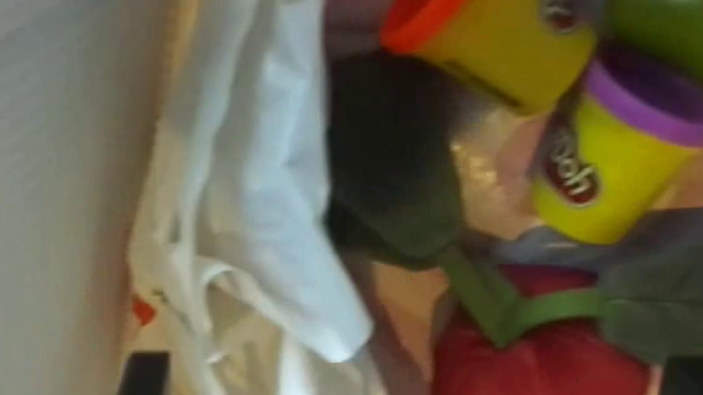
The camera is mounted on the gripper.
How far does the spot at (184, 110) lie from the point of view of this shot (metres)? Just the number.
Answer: 0.270
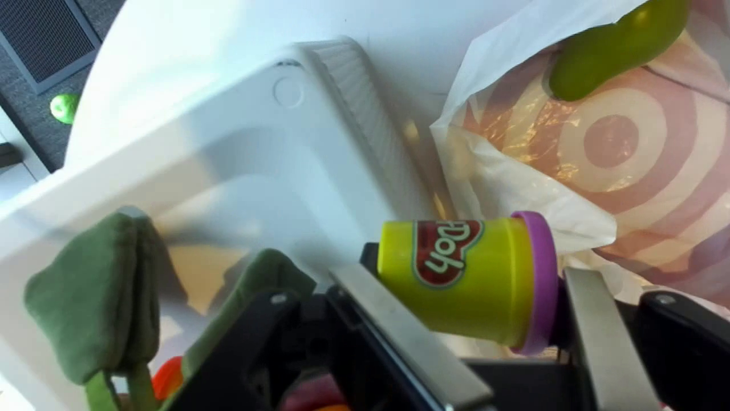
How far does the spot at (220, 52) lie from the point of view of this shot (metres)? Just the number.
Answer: 0.346
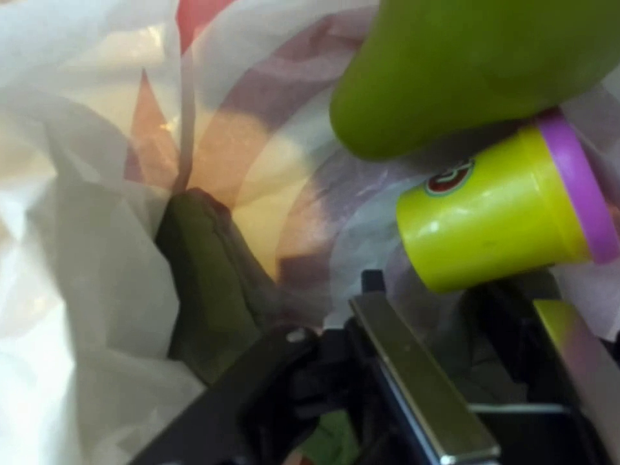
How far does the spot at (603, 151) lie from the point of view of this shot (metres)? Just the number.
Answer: 0.151
